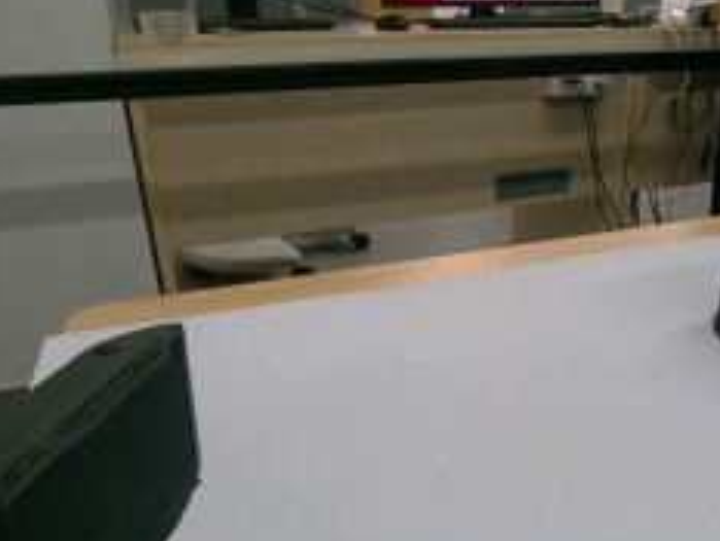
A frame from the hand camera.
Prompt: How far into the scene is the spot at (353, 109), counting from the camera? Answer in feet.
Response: 4.9 ft.

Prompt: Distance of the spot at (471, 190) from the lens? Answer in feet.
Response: 5.4 ft.

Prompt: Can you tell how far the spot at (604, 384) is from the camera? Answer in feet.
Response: 1.1 ft.

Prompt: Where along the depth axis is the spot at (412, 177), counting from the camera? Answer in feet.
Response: 5.3 ft.

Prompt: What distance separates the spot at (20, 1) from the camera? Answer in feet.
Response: 4.2 ft.

